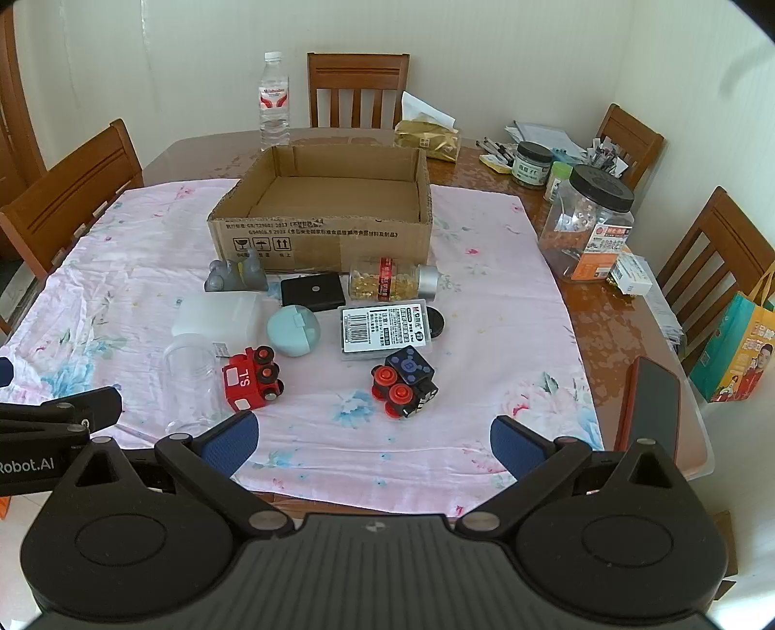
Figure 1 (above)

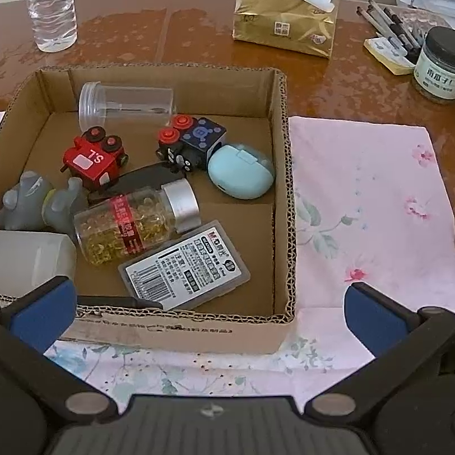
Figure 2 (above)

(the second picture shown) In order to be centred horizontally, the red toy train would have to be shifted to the right.
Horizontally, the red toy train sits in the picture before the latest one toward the left.
